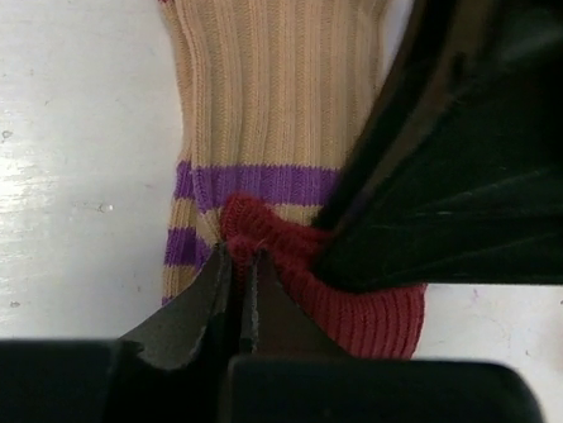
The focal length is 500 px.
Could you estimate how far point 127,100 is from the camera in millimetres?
153

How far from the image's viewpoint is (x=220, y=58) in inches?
6.37

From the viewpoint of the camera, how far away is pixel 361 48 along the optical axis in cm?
17.7

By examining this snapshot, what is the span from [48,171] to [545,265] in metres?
0.138

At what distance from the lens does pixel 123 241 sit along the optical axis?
151mm

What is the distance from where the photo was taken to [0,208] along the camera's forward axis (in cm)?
13.7

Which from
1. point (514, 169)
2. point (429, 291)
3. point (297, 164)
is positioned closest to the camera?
point (514, 169)

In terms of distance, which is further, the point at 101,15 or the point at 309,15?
the point at 309,15

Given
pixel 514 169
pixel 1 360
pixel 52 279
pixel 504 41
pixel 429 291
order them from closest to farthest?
1. pixel 1 360
2. pixel 504 41
3. pixel 514 169
4. pixel 52 279
5. pixel 429 291

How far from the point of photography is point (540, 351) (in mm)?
219

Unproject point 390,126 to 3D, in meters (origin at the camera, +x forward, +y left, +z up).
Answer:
(0.143, -0.031, 0.025)

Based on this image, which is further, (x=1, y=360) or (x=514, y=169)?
(x=514, y=169)

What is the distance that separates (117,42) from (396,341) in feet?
0.430

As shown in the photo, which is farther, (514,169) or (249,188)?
(249,188)

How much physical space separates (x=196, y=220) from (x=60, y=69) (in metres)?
0.062

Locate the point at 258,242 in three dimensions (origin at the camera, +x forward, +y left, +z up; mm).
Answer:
(152, 7, -9)

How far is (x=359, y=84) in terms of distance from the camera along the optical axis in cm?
17.5

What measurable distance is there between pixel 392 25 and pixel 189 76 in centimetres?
7.7

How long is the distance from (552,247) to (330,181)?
69 mm

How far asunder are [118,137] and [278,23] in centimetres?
6.8

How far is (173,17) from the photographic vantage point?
0.518 feet

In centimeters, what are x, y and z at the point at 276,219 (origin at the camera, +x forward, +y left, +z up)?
(15.6, 0.2, -0.3)

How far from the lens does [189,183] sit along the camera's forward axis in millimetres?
155
